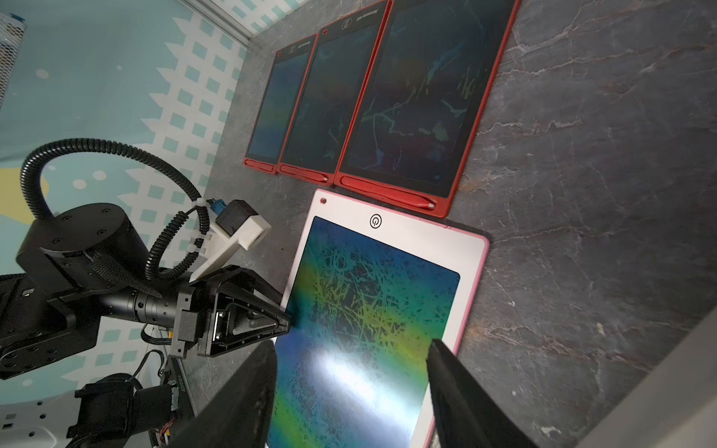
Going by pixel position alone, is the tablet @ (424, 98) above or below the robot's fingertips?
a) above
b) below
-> a
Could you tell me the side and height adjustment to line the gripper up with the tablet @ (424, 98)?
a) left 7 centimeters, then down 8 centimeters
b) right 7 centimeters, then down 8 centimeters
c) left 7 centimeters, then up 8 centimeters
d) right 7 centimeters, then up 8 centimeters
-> d
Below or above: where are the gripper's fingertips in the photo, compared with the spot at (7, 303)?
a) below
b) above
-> a
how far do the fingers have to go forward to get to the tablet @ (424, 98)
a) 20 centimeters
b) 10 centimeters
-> a
